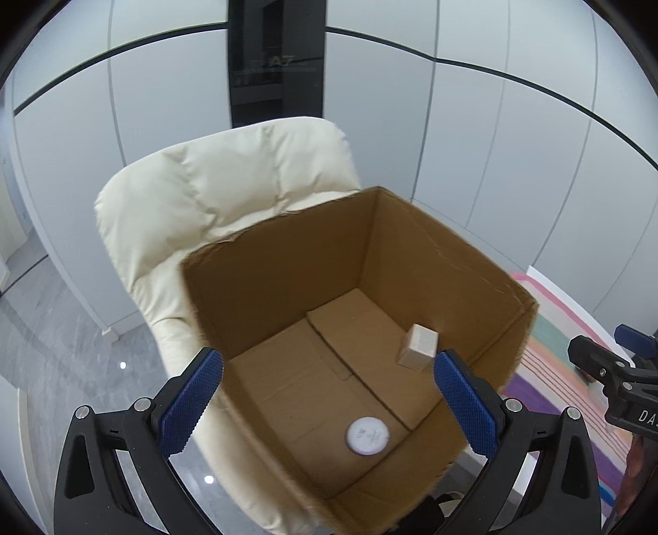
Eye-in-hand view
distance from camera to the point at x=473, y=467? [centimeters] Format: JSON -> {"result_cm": 23.4}
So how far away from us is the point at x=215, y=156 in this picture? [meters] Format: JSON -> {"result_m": 0.367}
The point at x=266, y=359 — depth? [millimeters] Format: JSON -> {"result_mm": 377}
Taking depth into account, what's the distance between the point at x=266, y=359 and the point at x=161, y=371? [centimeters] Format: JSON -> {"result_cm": 67.7}
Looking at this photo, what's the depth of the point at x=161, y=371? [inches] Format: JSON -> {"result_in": 29.4}
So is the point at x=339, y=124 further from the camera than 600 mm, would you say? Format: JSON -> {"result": true}
